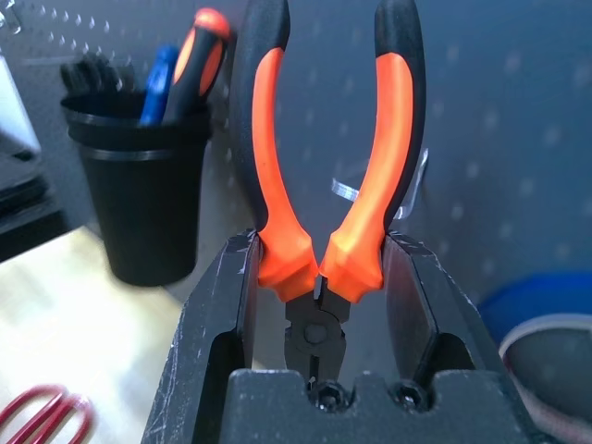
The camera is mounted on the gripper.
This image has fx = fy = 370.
**Let me know the depth of the orange-and-black-handled pliers at (355, 253).**
11.4cm.

**How do the spot at pixel (281, 283) and the spot at pixel (586, 167) compare, which is closer to the camera?**
The spot at pixel (281, 283).

**Is the spot at pixel (122, 241) more than 10cm from where the picture was taken?**
Yep.

**Camera-to-spot at pixel (387, 51) range?**
10.4cm.

**Say the depth of the spot at pixel (196, 390).**
6.5cm.

**Depth ordering question: the spot at pixel (123, 20) in front of the spot at pixel (387, 240) relative to the camera?**
Nope.

**Please compute the straight-line distance between the spot at pixel (196, 390) and the orange-and-black-handled pliers at (355, 253).**
6.5cm.

